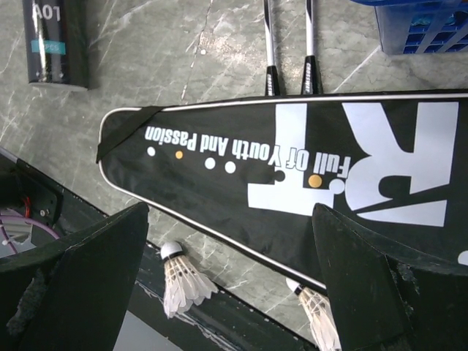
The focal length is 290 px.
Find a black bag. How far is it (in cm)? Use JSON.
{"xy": [241, 170], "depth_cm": 28.8}
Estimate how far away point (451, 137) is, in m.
0.225
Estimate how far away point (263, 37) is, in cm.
29.8
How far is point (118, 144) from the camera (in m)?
0.353
